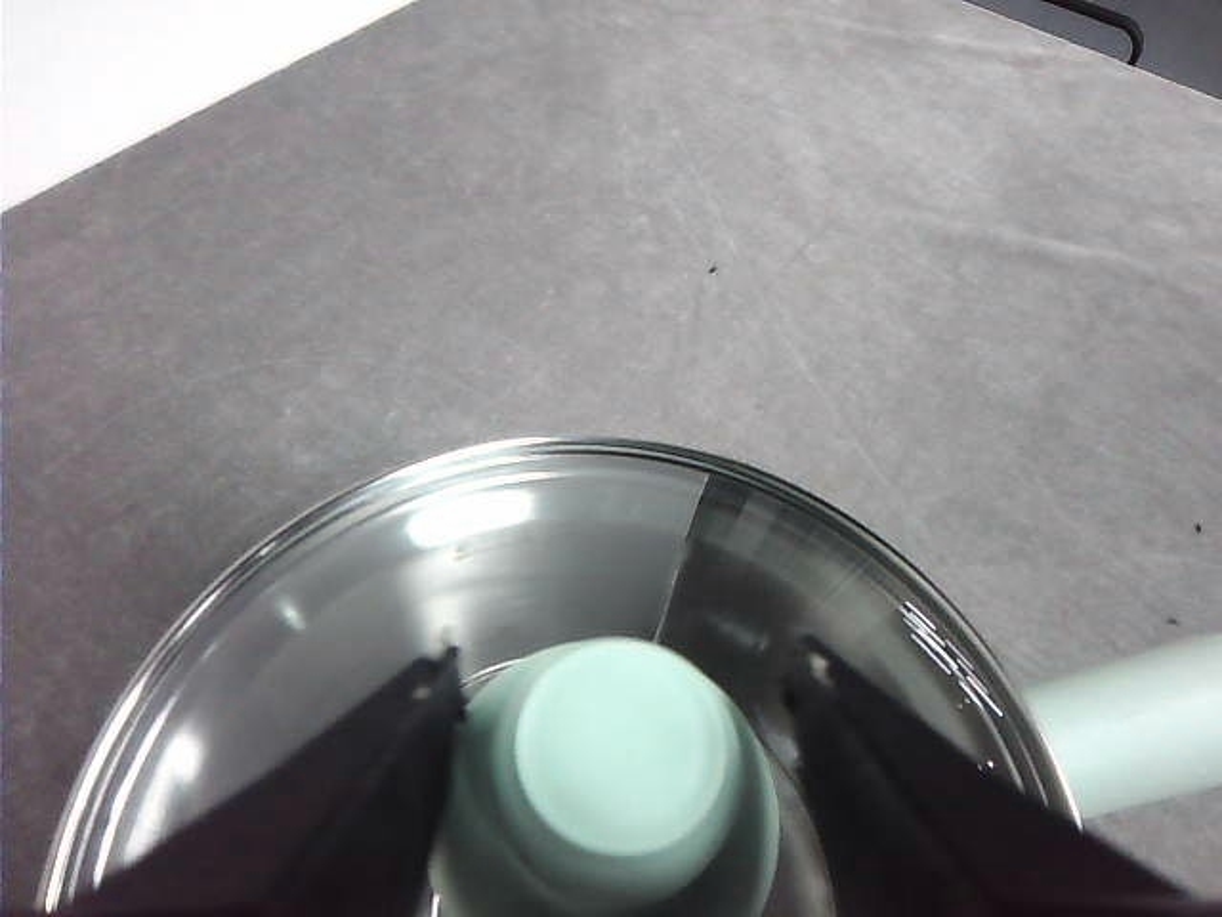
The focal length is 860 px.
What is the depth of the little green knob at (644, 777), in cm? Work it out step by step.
Actual size ≈ 4.2 cm
Opposite edges: (451, 777), (774, 777)
Size in pixels = 774 - 451 = 323 px
Depth = focal length * actual size / size in pixels = 860 * 4.2 / 323 = 11.2 cm
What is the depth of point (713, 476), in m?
0.18
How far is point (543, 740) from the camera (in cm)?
10.6
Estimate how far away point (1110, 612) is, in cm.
33.8
